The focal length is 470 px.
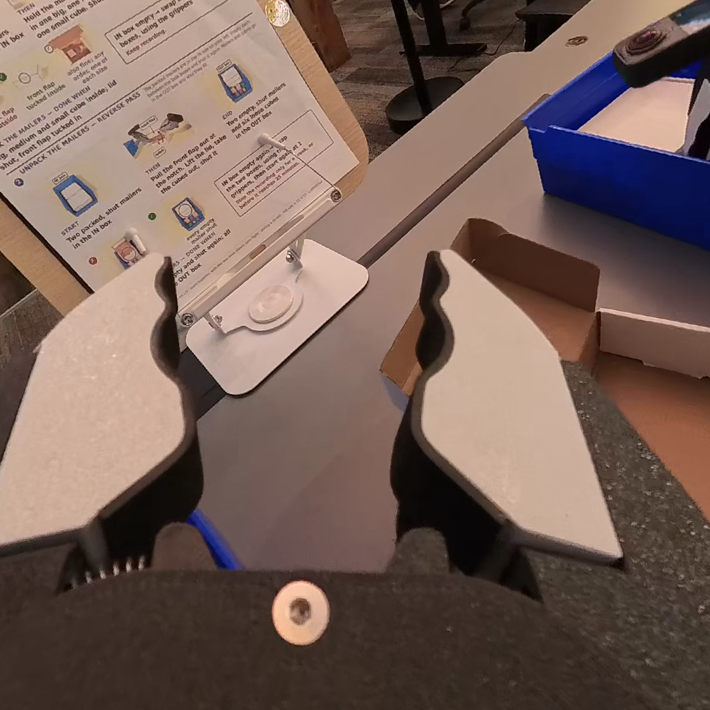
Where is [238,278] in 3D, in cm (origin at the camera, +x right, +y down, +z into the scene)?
(-11.1, -7.4, 42.3)

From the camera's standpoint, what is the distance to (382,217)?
2.091 ft

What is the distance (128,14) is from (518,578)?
46.5 cm

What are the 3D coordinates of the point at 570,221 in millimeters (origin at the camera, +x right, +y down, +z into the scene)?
(234, -153, 527)

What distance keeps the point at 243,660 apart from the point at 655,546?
2.07 inches

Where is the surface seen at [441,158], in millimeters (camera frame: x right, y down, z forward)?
(125, -297, 676)

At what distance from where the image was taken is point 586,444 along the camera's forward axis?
80mm

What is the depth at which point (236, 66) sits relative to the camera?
389 mm

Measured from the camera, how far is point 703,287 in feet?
1.43

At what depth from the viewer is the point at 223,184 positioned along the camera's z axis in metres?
0.41

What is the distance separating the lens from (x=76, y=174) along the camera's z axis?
1.147 feet

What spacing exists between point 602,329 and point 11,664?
42.7 centimetres

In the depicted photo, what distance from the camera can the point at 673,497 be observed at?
0.245 ft

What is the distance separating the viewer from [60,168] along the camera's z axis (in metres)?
0.34

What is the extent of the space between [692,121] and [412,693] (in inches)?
21.55

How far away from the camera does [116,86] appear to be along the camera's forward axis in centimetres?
34.6
